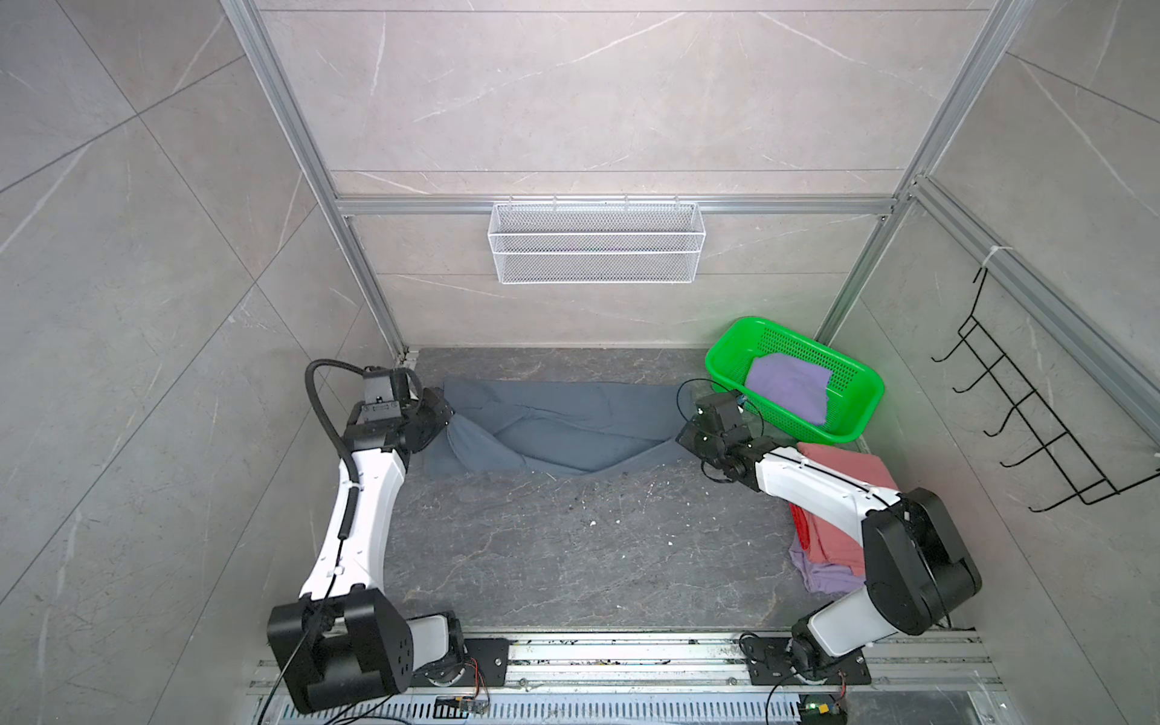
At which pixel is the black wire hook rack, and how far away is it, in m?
(1087, 486), 0.592 m
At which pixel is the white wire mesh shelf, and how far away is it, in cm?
(524, 250), 95.2 cm
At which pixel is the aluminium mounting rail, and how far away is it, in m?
(965, 661), 0.766 m
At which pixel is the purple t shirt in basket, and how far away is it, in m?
(797, 389), 1.107 m
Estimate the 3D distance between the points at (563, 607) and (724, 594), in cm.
30.1
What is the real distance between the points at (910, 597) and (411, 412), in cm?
66.1
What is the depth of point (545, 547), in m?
0.881
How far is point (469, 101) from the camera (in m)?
0.790
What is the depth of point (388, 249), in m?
1.030
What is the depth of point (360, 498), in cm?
48.2
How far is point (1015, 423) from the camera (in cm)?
71.0
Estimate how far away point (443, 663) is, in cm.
68.7
